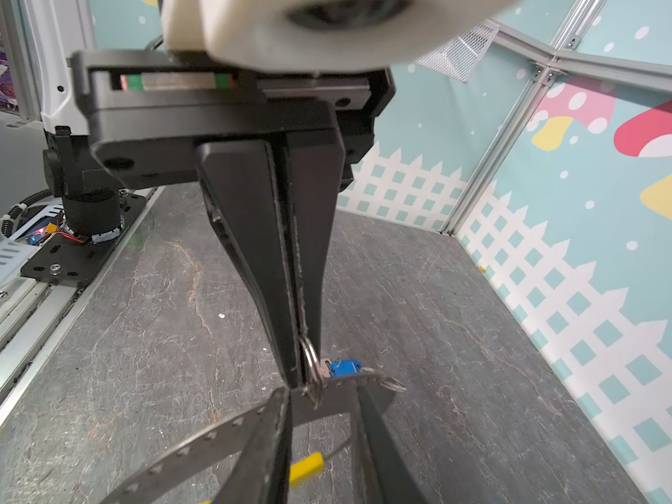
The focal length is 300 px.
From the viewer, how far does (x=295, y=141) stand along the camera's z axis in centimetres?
9.2

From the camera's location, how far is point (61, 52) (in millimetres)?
274

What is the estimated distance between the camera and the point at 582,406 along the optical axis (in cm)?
52.3

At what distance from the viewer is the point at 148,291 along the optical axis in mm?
375

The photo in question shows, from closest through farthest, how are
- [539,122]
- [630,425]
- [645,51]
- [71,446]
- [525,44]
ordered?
[71,446]
[630,425]
[645,51]
[525,44]
[539,122]

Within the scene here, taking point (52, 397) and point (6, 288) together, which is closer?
point (52, 397)

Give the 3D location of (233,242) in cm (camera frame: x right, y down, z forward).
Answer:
(-3.3, -0.3, 9.2)

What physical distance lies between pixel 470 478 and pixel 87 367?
0.42 metres

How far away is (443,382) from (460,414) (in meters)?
0.04

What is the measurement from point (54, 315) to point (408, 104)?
2.319ft

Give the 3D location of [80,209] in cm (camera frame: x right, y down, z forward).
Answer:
(-32.5, -5.0, 35.8)

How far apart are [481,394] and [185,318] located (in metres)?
0.42

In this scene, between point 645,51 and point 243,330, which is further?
point 645,51

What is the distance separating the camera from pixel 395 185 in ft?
2.60

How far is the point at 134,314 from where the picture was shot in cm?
34.6

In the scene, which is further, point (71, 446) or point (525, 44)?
point (525, 44)

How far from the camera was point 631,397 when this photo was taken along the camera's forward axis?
18.48 inches

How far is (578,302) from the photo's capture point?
554mm

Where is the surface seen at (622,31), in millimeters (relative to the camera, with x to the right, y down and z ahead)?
(519, -377, 553)

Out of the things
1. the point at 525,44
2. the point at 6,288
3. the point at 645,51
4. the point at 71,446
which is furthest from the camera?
the point at 525,44

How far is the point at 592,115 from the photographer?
1.895ft

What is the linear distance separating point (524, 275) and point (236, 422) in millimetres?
694

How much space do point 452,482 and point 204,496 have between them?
0.827 ft
